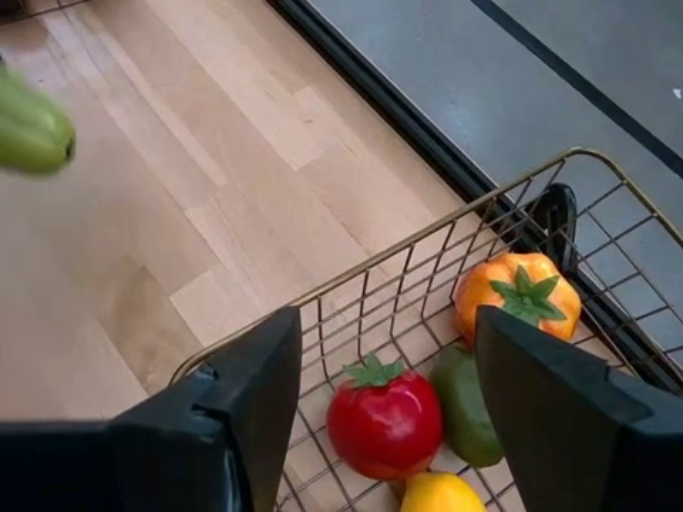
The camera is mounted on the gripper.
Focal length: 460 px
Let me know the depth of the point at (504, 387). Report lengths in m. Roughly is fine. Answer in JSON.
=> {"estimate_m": 0.09}
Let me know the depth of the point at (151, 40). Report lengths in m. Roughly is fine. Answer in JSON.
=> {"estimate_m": 0.44}
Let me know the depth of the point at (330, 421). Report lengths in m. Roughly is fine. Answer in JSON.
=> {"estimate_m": 0.29}
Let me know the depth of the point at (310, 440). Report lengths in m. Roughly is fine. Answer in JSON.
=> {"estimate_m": 0.32}
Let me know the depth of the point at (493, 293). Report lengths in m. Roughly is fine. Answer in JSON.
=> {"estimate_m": 0.31}
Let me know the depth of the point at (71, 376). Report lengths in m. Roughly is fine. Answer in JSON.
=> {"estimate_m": 0.32}
